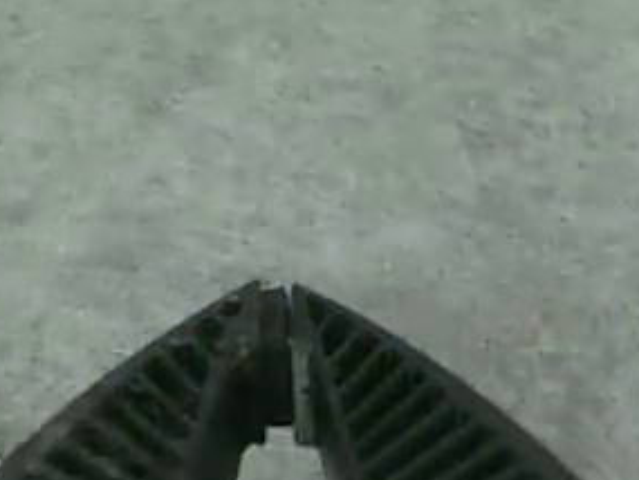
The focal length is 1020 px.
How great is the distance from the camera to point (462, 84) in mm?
322

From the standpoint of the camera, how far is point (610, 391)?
292 mm

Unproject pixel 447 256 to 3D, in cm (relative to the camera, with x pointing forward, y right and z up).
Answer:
(29.5, 3.7, -0.5)

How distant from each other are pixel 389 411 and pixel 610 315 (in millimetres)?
206

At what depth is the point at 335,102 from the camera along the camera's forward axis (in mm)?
306

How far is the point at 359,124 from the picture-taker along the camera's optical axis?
30.5cm

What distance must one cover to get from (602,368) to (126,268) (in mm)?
137

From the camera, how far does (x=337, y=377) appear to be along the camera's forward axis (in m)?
0.119

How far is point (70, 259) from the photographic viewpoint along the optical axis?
0.263 metres

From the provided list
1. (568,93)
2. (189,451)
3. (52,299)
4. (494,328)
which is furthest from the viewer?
(568,93)

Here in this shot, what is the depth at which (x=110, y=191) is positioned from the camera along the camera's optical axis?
0.274m

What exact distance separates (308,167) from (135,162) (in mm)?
49

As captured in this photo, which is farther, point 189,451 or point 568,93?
point 568,93

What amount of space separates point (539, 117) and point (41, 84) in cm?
15.4

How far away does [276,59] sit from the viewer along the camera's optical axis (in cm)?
30.6

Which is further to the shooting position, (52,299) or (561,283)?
(561,283)

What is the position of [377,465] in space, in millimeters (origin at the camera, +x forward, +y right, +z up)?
(102, 6, -22)

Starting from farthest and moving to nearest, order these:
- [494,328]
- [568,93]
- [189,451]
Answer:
[568,93]
[494,328]
[189,451]

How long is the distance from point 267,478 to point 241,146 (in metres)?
0.093

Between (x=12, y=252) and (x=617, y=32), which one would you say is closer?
(x=12, y=252)

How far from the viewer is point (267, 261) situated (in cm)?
27.8

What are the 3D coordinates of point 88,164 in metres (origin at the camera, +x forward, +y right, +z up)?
(0.275, -0.062, 0.020)
